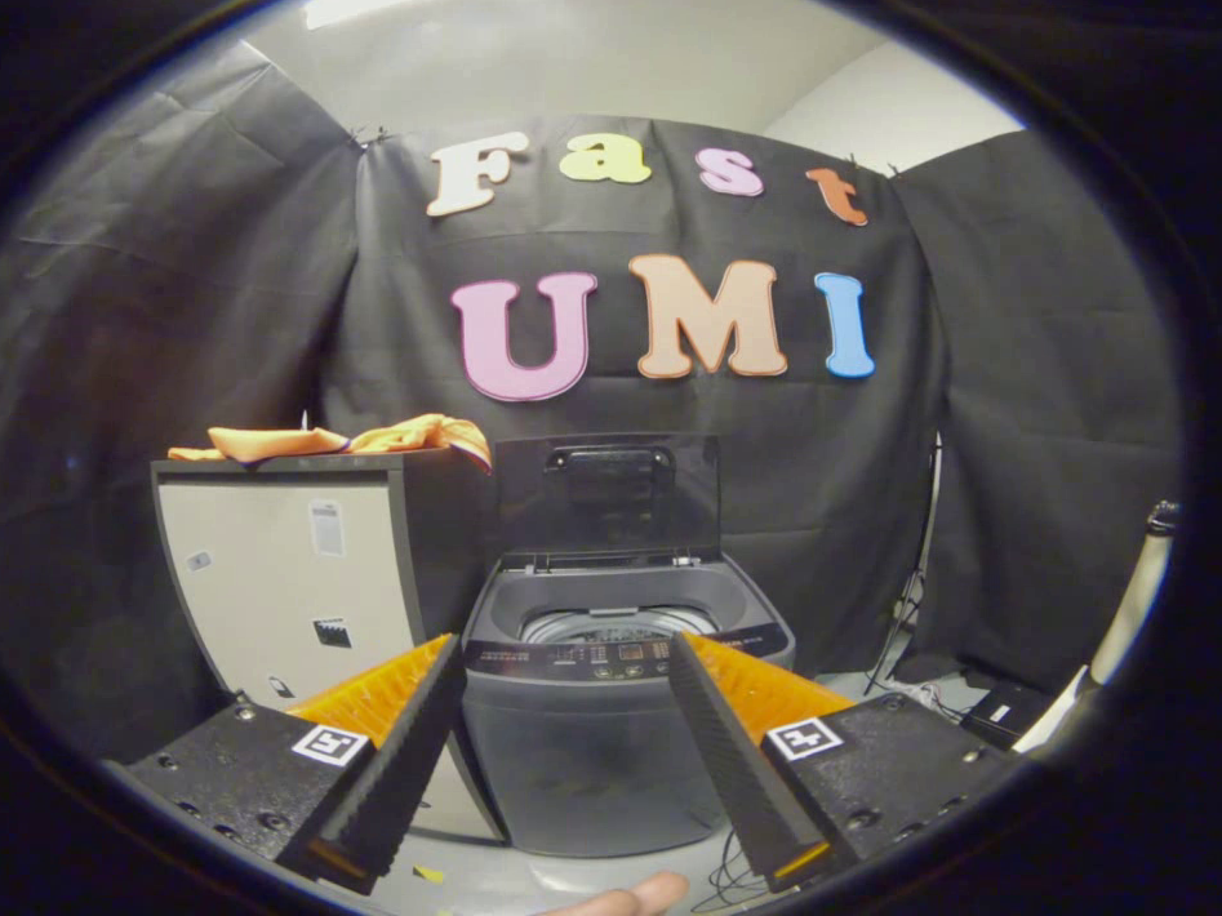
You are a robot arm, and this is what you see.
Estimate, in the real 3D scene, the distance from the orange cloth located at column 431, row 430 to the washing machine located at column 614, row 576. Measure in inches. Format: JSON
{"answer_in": 13.9}

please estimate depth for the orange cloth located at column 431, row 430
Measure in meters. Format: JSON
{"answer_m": 0.463}

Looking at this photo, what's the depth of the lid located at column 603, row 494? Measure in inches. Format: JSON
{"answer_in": 24.8}

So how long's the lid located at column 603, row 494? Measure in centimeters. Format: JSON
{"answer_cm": 33.4}

